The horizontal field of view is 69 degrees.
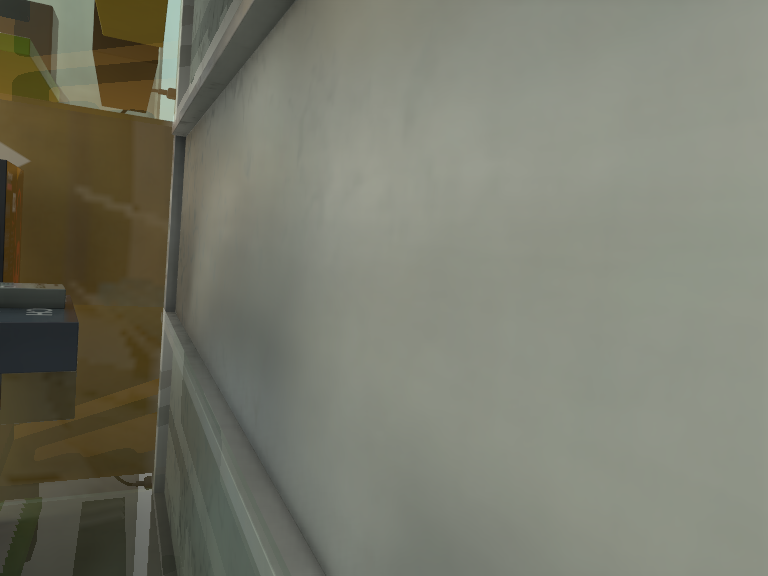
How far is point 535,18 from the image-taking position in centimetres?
13.6

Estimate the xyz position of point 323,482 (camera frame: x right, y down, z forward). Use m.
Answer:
(-0.028, 0.089, 0.254)

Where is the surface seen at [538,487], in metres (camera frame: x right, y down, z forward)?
(0.035, 0.046, 0.127)

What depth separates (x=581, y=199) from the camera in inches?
4.70

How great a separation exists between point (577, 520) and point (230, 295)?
0.41 meters

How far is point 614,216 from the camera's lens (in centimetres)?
11.1

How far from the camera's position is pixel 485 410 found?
0.15 m

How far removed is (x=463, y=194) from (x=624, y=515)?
9.2 cm

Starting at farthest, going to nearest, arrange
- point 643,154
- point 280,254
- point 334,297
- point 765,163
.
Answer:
point 280,254 > point 334,297 > point 643,154 > point 765,163

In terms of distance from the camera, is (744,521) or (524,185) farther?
(524,185)

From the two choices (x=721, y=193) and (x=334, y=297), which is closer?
(x=721, y=193)

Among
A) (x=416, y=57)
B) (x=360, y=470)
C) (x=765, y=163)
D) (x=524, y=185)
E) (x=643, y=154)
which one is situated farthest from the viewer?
(x=360, y=470)

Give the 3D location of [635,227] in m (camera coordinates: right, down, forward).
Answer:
(0.048, -0.012, 0.107)

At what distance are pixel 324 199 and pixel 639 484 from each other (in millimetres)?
201

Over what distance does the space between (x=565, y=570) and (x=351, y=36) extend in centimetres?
22.2

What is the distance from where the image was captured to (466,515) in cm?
15.2

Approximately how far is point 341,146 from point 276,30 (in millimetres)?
174

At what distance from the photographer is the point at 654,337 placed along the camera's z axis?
0.10 m

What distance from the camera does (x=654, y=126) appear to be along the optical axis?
0.341ft

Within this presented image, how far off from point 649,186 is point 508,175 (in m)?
0.04

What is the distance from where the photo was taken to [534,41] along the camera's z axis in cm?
13.6

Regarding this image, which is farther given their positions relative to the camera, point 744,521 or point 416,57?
point 416,57

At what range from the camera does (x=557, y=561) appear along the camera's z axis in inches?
4.76
